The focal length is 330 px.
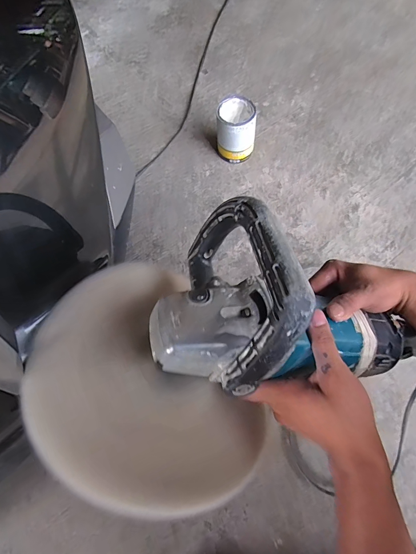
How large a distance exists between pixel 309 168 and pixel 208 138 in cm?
29.4

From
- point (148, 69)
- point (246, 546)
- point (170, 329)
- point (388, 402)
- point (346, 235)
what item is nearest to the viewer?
point (170, 329)

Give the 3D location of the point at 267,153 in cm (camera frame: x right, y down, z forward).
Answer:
(16.3, -34.1, 90.5)

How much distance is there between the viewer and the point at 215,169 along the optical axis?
892mm

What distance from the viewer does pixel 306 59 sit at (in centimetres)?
103.3

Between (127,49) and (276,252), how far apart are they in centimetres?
118.4

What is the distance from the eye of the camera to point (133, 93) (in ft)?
3.35

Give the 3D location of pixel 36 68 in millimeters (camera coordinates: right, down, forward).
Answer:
(-287, -349, 548)

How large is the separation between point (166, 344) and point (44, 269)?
172 millimetres

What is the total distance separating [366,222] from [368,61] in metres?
0.57

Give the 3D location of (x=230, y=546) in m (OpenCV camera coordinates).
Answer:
(0.038, 0.463, 0.563)

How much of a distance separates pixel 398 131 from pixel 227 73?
53.9 cm

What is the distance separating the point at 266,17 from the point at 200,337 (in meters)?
1.28

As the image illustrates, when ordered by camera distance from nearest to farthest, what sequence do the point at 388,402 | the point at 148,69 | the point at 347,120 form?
1. the point at 388,402
2. the point at 347,120
3. the point at 148,69

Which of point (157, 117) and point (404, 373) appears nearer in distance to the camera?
point (404, 373)

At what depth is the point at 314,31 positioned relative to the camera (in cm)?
106.8

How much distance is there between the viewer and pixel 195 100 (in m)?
0.99

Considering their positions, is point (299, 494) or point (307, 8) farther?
point (307, 8)

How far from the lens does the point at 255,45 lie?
107.9 centimetres

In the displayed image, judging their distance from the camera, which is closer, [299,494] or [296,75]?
[299,494]

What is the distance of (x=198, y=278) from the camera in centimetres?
37.3

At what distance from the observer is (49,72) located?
52.5cm

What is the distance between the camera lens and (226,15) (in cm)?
114.9
